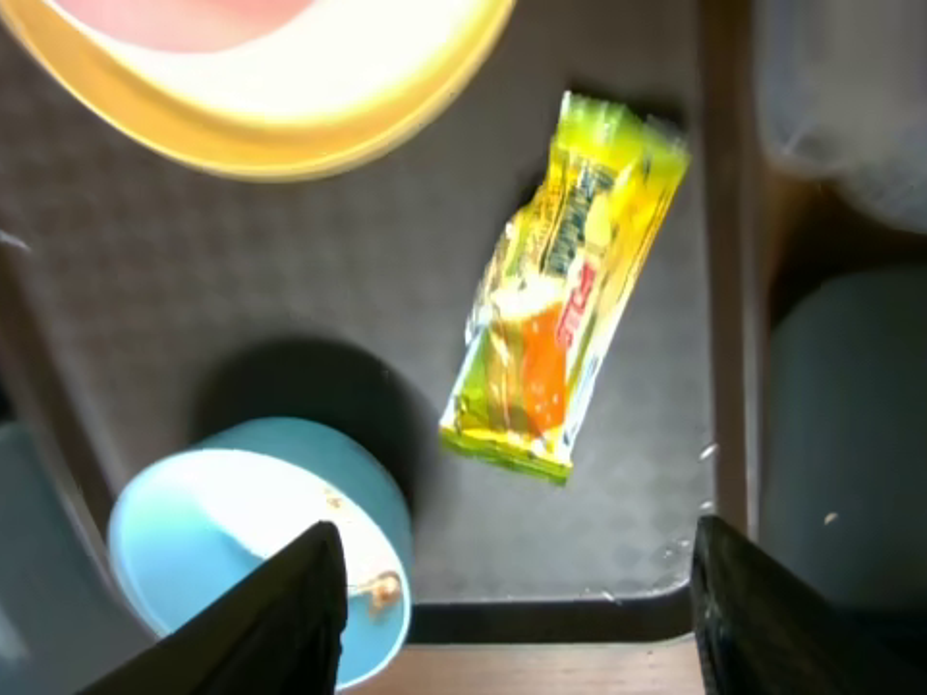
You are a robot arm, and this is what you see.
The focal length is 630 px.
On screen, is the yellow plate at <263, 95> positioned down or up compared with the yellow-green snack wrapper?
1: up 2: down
1
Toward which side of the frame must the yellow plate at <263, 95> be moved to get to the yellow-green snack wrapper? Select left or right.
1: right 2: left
1
